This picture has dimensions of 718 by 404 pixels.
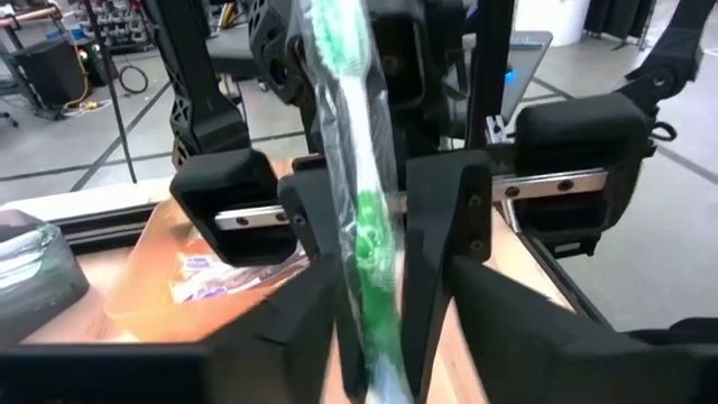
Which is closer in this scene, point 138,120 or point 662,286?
point 662,286

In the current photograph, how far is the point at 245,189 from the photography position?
0.545 ft

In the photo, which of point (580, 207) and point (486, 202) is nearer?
point (486, 202)

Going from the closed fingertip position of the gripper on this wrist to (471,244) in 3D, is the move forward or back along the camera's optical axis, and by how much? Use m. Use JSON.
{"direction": "forward", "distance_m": 0.036}

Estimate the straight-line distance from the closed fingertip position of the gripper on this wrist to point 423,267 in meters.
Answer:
0.010

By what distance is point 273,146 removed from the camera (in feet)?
8.429

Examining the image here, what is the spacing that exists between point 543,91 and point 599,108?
3.208m

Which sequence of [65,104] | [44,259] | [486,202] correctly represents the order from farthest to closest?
[65,104] > [44,259] > [486,202]

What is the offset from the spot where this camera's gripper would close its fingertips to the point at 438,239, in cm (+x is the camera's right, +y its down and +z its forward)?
(1.5, -0.8, 0.9)

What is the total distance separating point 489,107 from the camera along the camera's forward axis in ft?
1.494

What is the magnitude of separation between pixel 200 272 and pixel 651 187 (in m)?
2.200

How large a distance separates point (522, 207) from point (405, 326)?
0.090 m

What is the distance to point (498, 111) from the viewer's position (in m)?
0.459

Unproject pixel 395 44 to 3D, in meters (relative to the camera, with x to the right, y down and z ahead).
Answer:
(0.012, -0.059, 0.133)

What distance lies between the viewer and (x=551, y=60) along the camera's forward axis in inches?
137.52

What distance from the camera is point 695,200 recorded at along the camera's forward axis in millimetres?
1729

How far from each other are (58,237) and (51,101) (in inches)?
164.92

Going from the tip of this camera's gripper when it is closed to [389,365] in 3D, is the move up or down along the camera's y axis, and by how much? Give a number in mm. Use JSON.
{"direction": "down", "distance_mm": 25}

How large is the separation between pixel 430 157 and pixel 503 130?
37.8 cm

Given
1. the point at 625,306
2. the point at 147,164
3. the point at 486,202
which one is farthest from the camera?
the point at 147,164

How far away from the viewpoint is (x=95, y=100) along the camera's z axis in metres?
3.689

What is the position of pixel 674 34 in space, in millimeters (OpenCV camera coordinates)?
(401, -220, 462)

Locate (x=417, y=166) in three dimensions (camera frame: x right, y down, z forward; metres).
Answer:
(0.020, -0.014, 0.129)

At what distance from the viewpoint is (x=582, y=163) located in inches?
5.46

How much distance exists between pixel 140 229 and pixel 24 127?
4.011 metres

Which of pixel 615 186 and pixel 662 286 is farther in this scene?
pixel 662 286

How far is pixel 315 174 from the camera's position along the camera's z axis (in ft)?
0.451
